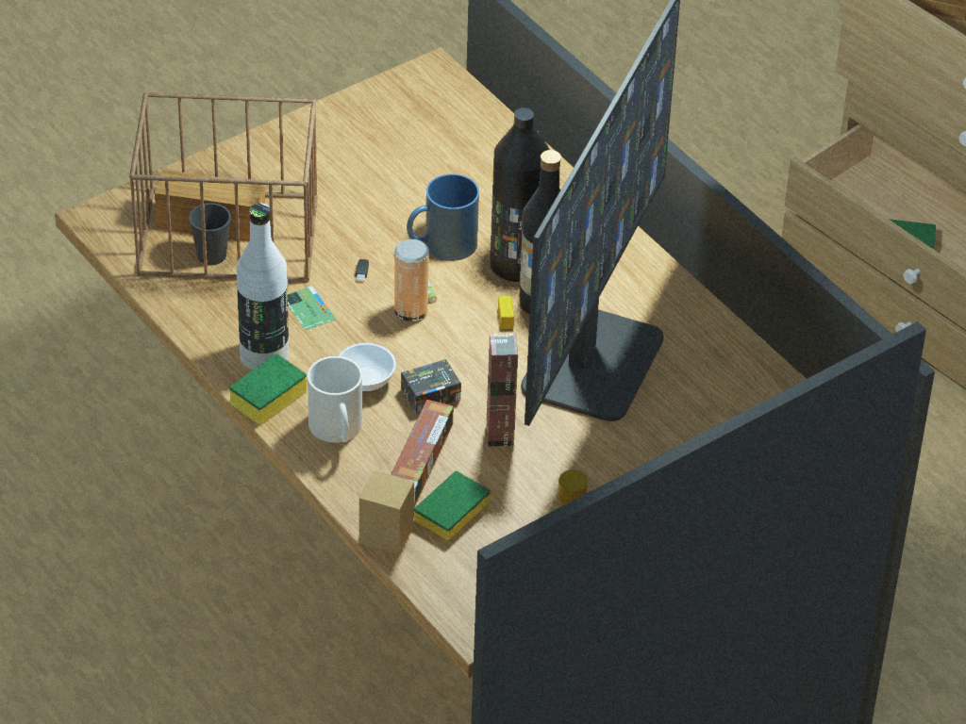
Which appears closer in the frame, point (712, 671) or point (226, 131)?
point (712, 671)

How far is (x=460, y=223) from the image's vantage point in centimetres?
491.4

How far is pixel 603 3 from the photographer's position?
6618 mm

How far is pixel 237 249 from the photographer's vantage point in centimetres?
487.7

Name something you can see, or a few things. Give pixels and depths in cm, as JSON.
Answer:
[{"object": "box", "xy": [430, 385], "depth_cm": 471.4}, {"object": "mug", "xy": [335, 399], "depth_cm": 460.9}]

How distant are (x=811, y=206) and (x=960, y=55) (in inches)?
20.20

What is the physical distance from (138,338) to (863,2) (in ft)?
4.887

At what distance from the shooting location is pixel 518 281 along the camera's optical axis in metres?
4.935

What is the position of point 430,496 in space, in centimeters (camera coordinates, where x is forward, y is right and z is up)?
(456.5, -7.7, -19.8)

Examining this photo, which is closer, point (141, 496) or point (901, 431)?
point (901, 431)

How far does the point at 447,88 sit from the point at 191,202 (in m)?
0.558

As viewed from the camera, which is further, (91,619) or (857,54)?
(857,54)

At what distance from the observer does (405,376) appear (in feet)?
15.505

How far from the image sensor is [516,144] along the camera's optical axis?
15.623ft

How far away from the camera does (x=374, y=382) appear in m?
4.762

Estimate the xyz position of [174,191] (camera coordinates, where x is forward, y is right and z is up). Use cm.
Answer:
(495.5, -49.1, 27.2)

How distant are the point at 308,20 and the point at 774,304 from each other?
1.944m

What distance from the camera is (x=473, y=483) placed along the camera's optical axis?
4586 millimetres
